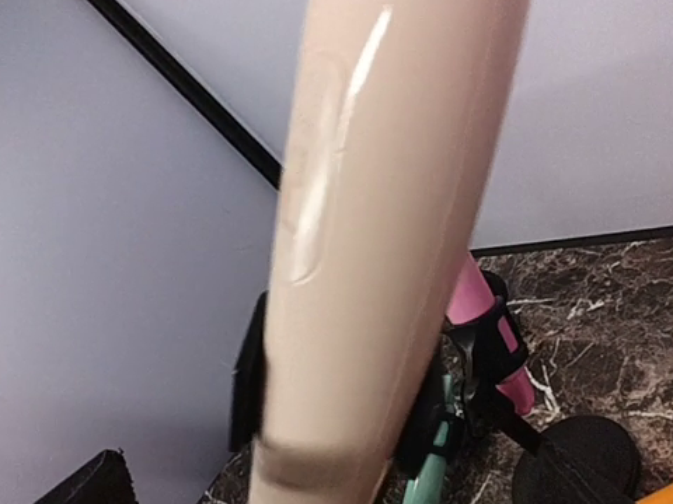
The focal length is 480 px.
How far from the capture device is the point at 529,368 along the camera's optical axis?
463 mm

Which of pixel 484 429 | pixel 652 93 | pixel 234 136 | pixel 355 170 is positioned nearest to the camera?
pixel 355 170

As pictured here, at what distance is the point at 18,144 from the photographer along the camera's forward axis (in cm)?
66.2

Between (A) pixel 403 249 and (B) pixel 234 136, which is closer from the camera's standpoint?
(A) pixel 403 249

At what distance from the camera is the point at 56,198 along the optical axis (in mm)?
694

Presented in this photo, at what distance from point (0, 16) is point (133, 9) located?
10.09 inches

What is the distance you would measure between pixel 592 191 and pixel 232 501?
0.657m

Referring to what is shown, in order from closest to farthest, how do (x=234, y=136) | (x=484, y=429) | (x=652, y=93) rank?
(x=652, y=93) < (x=484, y=429) < (x=234, y=136)

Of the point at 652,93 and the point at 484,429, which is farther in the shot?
the point at 484,429

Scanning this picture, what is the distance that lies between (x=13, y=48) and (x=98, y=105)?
201 millimetres

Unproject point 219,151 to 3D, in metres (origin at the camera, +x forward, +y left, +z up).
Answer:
(0.853, 0.215, 0.184)

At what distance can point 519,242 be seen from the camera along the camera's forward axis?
2.122 feet

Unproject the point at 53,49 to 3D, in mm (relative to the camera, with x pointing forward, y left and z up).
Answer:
(696, 500, 356)

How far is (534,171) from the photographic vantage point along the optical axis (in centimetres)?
52.9

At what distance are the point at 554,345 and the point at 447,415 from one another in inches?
5.32

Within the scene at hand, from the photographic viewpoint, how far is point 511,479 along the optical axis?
0.382 m

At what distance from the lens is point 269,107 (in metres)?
0.751

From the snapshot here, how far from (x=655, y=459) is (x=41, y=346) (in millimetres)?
807

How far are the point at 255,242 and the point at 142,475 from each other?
468mm

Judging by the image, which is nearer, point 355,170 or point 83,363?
point 355,170

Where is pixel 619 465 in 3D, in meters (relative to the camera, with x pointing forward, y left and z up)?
(0.300, -0.216, -0.164)

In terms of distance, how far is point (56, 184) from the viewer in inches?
27.33

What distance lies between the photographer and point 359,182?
0.246 feet
